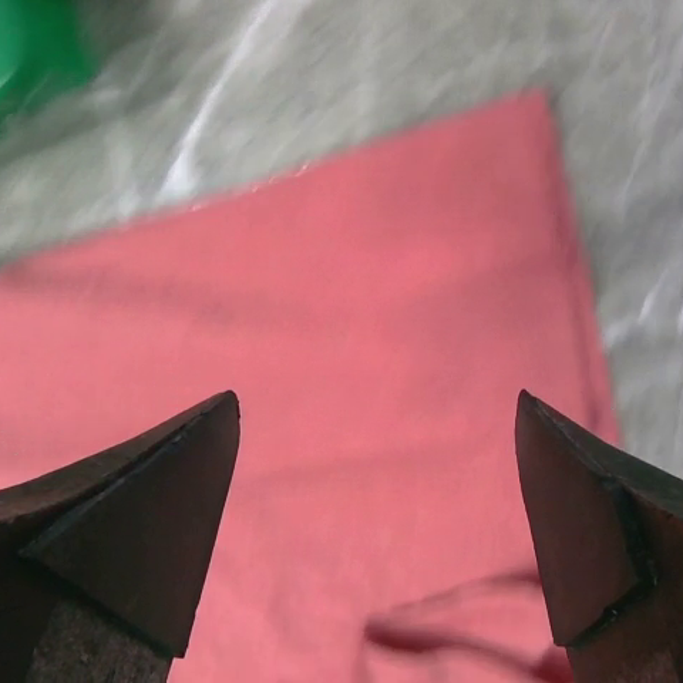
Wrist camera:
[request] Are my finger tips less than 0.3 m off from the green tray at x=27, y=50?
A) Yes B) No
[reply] A
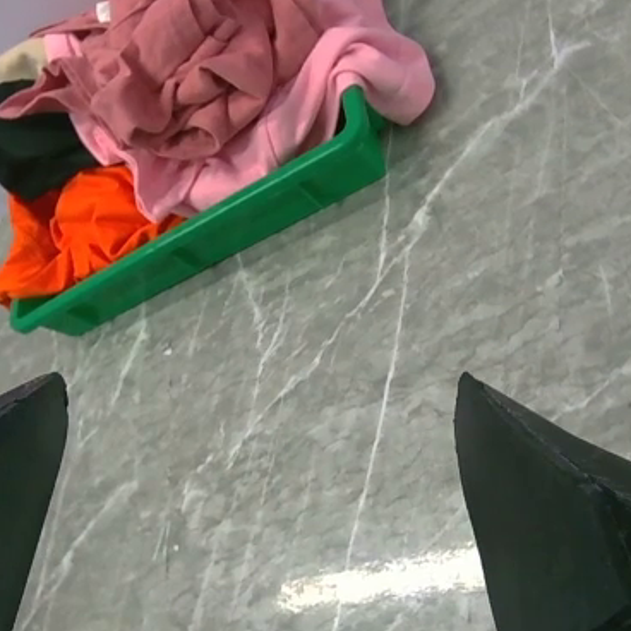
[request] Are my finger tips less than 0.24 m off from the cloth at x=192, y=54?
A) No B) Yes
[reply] A
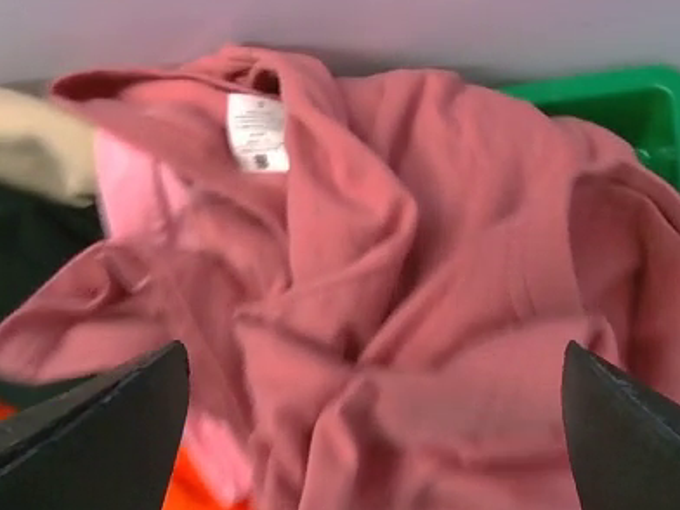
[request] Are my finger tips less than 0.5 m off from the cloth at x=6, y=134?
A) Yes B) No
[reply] A
